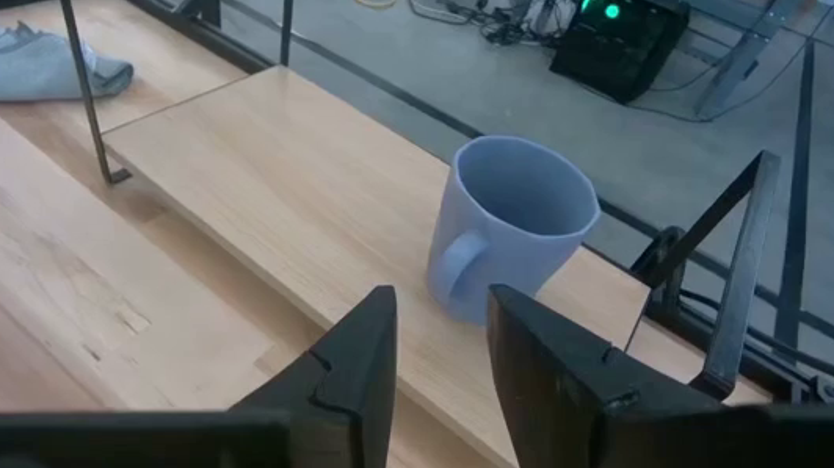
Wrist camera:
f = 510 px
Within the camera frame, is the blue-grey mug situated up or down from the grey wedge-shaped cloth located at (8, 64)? down
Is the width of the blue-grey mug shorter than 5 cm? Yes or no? no
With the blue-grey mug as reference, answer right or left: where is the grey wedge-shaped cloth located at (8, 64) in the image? left
